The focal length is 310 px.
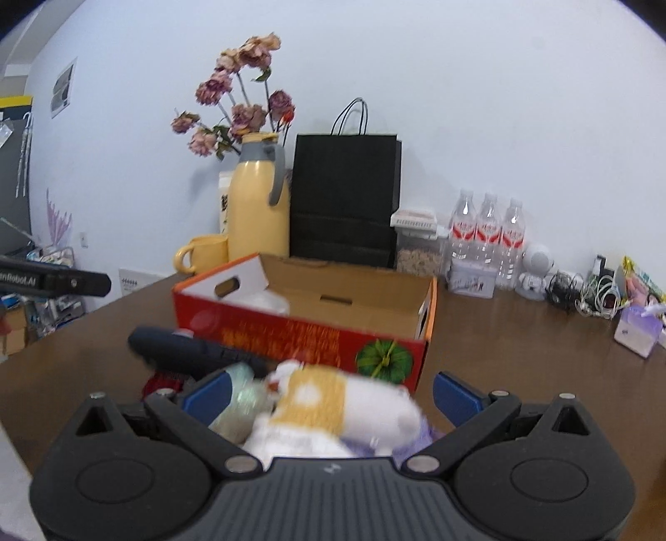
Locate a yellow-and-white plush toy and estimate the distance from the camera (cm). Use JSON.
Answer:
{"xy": [333, 399], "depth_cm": 22.5}

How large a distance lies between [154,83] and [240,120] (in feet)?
2.362

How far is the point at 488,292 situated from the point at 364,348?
1.459 ft

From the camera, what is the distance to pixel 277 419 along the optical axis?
211mm

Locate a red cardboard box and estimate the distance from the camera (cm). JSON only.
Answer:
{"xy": [291, 333], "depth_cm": 33.1}

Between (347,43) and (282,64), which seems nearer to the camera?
(347,43)

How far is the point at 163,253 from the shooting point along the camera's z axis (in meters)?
1.084

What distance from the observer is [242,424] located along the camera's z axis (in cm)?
22.2

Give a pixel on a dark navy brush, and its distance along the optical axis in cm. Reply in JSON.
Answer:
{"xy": [187, 350], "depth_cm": 25.3}

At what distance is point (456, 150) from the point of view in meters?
0.655

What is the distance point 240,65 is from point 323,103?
0.251 meters

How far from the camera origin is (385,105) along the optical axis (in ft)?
2.201

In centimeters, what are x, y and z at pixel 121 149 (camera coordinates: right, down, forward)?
(-92.8, -65.9, 99.9)

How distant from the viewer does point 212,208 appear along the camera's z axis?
0.939 m

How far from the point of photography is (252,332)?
0.350 metres

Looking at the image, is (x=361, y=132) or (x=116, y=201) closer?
(x=361, y=132)

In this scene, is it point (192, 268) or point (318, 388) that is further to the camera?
point (192, 268)

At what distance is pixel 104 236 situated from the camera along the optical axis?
1.200 m

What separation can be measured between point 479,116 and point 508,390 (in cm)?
64.5

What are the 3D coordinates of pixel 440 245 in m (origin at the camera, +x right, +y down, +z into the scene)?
(0.226, -0.116, 0.625)
